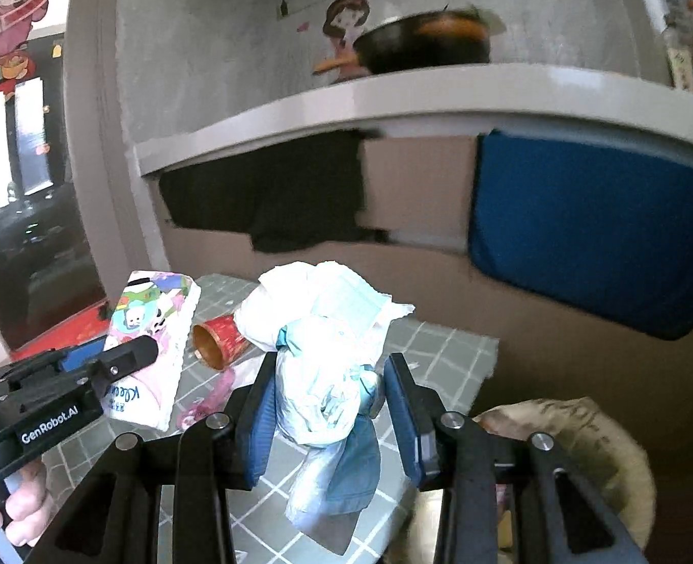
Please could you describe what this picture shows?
A black gripper holds a crumpled white and light blue bundle above a table, while another gripper on the left holds a colourful packet, with an open bag at the lower right and a shelf above.
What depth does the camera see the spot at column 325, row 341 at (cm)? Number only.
12
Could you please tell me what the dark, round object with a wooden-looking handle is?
It looks like a dark cooking pan.
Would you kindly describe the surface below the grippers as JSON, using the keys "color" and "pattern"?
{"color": "grey", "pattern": "tile-like grid with pale lines"}
